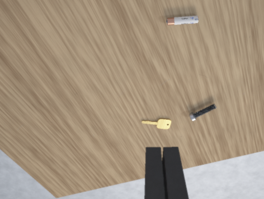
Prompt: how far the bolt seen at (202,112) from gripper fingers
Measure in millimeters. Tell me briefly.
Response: Right now, the bolt seen at (202,112) is 372 mm from the gripper tips.

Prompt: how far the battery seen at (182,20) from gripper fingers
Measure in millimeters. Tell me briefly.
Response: Right now, the battery seen at (182,20) is 281 mm from the gripper tips.

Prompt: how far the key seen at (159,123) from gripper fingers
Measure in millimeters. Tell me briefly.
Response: Right now, the key seen at (159,123) is 388 mm from the gripper tips.

